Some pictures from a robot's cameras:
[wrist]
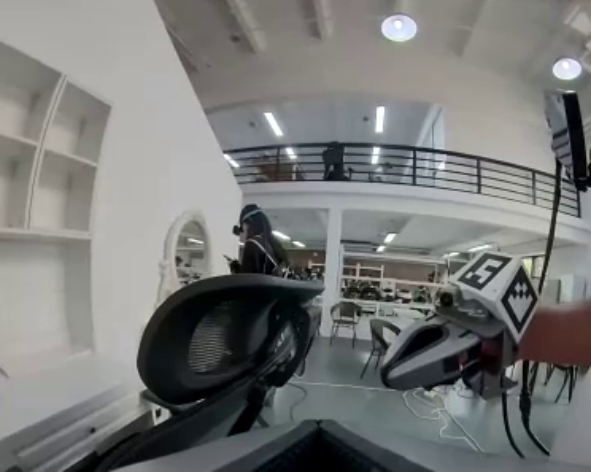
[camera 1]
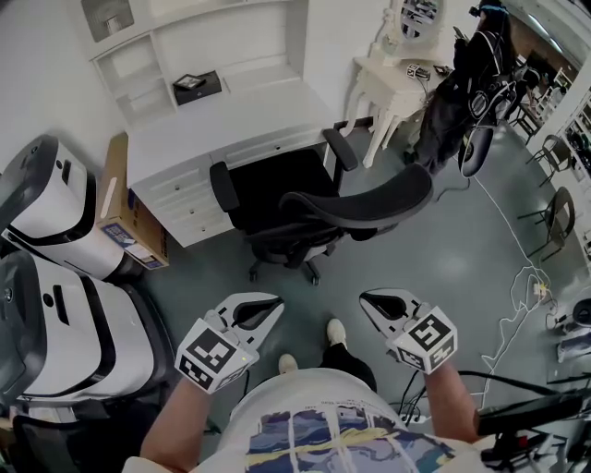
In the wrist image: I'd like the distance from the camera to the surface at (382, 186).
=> 3.99m.
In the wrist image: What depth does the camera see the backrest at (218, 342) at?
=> 0.26m.
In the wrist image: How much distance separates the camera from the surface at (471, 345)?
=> 0.17m.
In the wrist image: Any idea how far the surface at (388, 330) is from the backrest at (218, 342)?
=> 2.84m.
